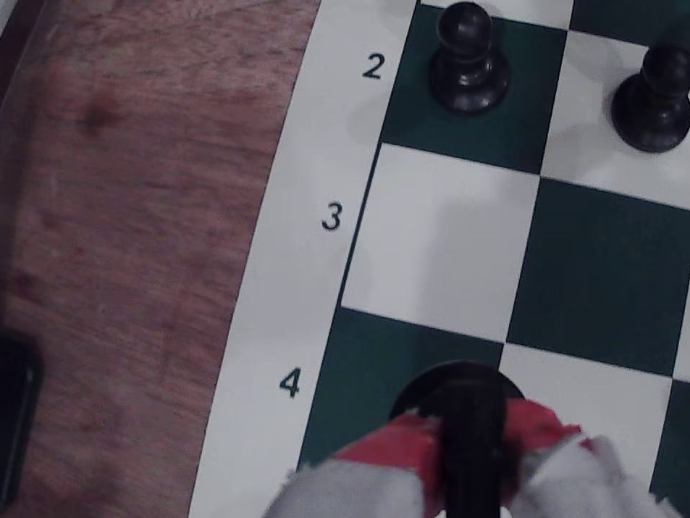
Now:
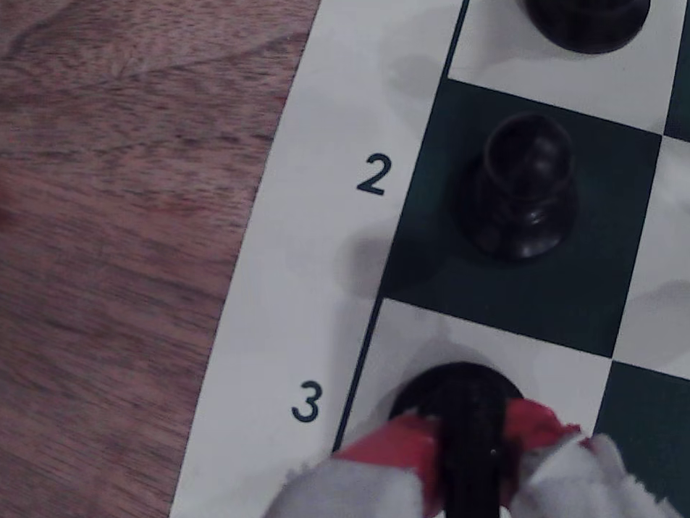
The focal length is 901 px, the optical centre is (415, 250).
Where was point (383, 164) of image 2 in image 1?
[379, 59]
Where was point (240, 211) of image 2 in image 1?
[284, 97]
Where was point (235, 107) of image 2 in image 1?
[279, 32]
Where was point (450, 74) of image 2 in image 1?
[422, 1]
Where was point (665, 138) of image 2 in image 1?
[570, 31]
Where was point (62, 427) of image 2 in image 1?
[156, 255]
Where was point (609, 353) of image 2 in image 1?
[537, 171]
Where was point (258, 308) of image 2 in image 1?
[298, 157]
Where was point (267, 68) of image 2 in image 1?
[299, 6]
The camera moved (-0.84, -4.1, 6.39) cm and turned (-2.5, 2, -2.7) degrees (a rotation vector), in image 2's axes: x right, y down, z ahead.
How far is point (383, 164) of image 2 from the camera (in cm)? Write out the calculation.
Match in image 1: (379, 59)
Lens distortion: small
Without the rotation = (379, 59) rotated by (2.5, -2, 2.7) degrees = (357, 15)
Disparity in y = 15 − 164 = -149 px
Pixels from centre = 15 − 250 = -235 px
Depth = (focal length × move down − pixels from centre × move ahead) / disparity = (901 × (-4.1) − (-235) × 6.39) / (-149) = (-3694.1 − (-1501.65)) / (-149) = -2192.45 / (-149) = 14.7 cm
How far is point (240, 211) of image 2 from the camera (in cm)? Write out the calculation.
Match in image 1: (284, 97)
Lens distortion: small
Without the rotation = (284, 97) rotated by (2.5, -2, 2.7) degrees = (259, 48)
Disparity in y = 48 − 211 = -163 px
Pixels from centre = 48 − 250 = -202 px
Depth = (focal length × move down − pixels from centre × move ahead) / disparity = (901 × (-4.1) − (-202) × 6.39) / (-163) = (-3694.1 − (-1290.78)) / (-163) = -2403.32 / (-163) = 14.7 cm
